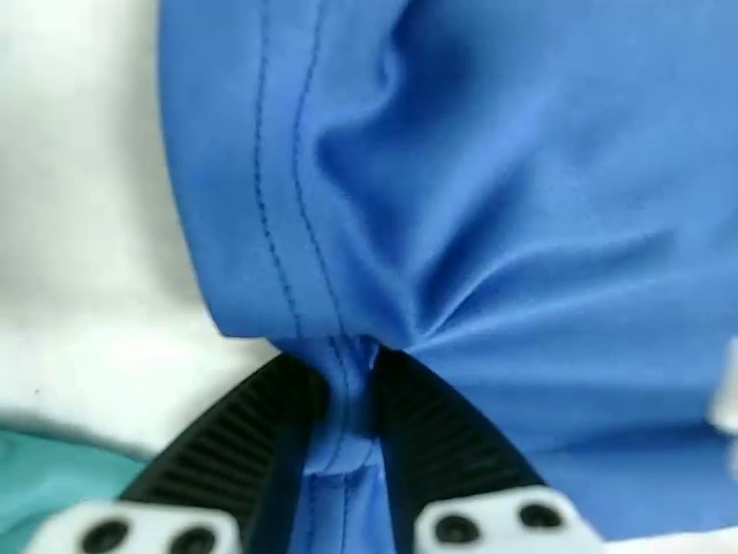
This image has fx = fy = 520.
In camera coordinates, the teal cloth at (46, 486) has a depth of 0.111 meters.
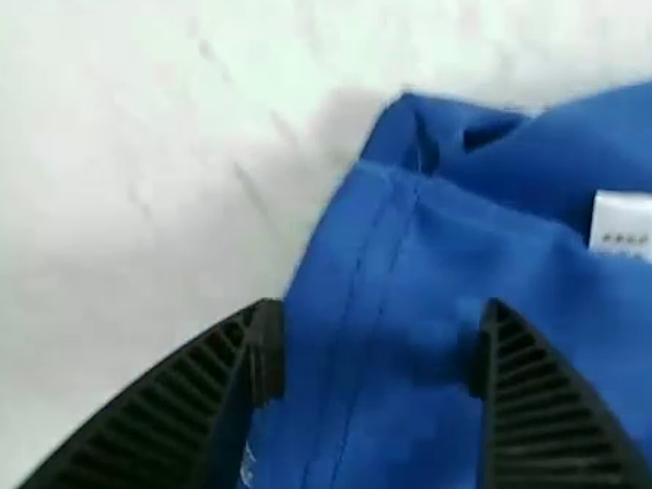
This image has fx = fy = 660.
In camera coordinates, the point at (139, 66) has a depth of 0.190 meters.
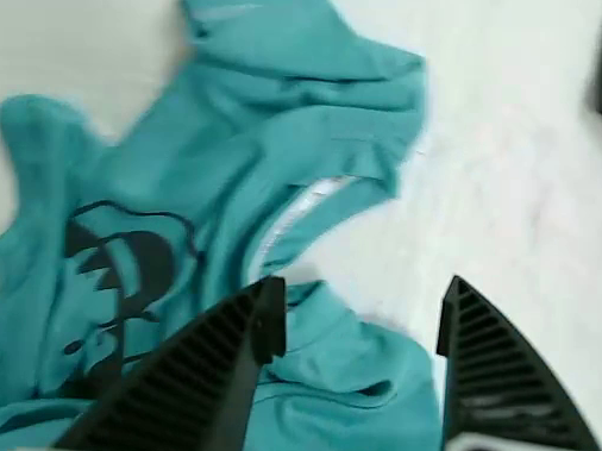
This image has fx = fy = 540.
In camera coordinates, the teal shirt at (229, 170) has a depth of 0.246 meters.
